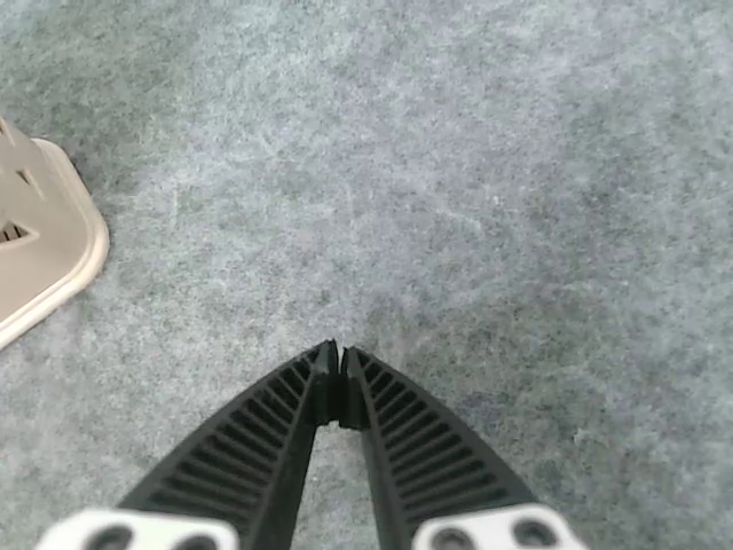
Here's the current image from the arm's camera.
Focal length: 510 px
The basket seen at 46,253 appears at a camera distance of 158 mm.
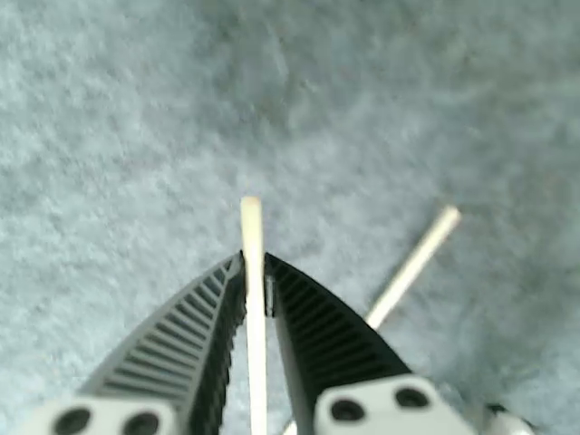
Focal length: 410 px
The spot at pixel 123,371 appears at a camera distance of 83 mm.
